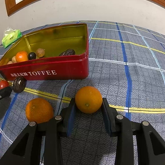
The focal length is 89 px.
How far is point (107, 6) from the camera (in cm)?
43.5
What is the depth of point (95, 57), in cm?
20.0
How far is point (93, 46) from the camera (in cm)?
23.3
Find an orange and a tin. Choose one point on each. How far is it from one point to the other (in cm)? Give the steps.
Orange: at (88, 99), depth ≈ 9.9 cm
Tin: at (54, 72), depth ≈ 14.3 cm
Difference across the image ≈ 6.7 cm
Depth difference = 14.3 − 9.9 = 4.4 cm
Distance = √(difference across the image² + depth difference²) = √(6.7² + 4.4²) = 8.0 cm
